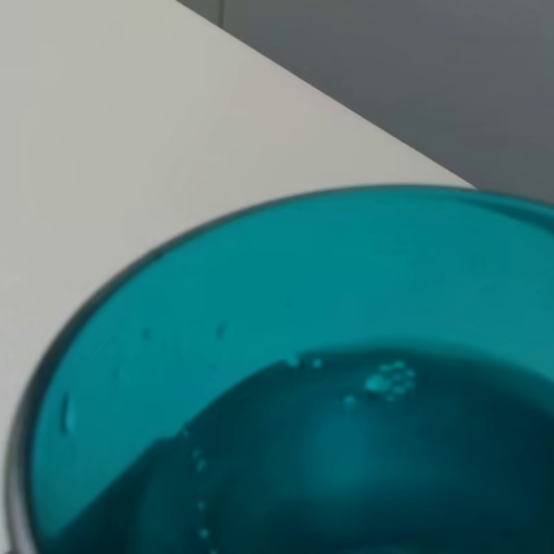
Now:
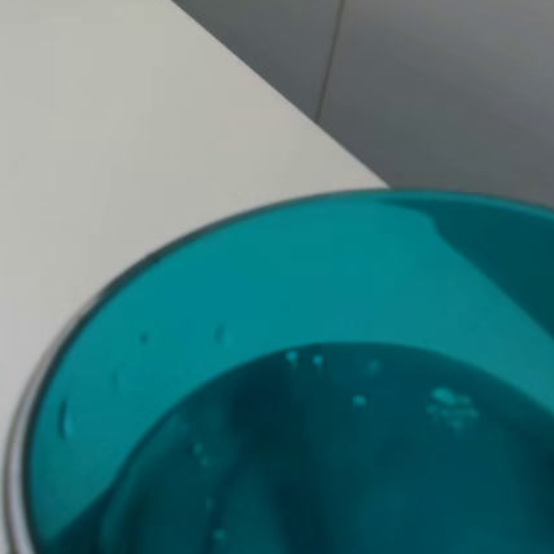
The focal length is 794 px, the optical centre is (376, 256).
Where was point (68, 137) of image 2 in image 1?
out of view
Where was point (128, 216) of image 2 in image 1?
out of view
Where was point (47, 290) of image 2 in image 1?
out of view
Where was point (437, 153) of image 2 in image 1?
[365, 45]
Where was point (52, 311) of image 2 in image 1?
out of view
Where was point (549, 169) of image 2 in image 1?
[516, 29]
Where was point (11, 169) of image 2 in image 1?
out of view
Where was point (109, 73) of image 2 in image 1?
out of view
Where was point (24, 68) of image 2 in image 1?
out of view
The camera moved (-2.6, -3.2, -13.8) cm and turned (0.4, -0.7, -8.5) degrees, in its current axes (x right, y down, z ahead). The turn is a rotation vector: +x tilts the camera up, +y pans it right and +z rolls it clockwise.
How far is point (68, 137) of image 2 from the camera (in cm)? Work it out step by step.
Match in image 1: out of view, so can't triangulate
Depth ≈ 37.5 cm
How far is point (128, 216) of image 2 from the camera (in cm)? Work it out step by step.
Match in image 1: out of view, so can't triangulate
Depth ≈ 35.0 cm
